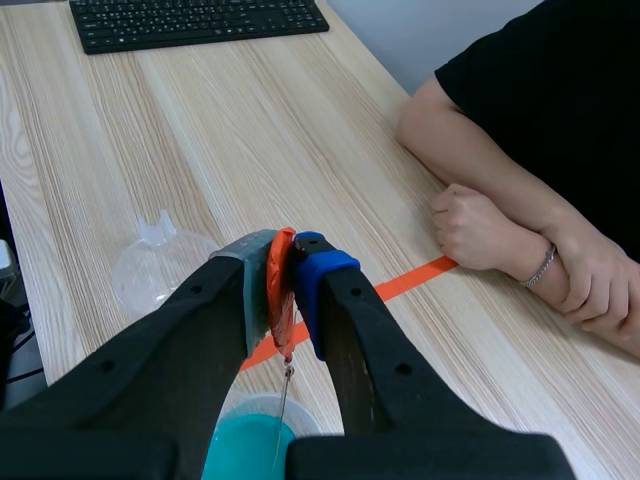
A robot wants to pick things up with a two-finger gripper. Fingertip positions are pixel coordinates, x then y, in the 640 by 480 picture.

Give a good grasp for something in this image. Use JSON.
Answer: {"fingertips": [[134, 251], [187, 236]]}

